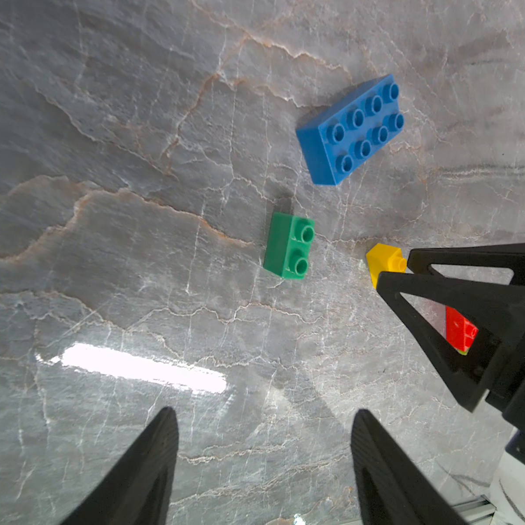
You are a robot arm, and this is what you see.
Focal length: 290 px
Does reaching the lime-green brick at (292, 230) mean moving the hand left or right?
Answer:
right
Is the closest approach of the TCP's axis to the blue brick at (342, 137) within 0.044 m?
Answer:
no
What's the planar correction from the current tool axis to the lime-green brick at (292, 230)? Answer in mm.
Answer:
17 mm to the right / 32 mm up
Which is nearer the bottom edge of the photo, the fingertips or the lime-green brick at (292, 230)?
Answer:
the fingertips
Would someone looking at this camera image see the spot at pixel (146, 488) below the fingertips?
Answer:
yes
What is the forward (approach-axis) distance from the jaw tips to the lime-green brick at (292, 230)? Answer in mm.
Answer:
80 mm
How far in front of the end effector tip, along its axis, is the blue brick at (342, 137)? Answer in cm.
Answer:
10.0 cm
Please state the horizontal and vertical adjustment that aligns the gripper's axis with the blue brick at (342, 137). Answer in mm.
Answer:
42 mm to the right / 73 mm up
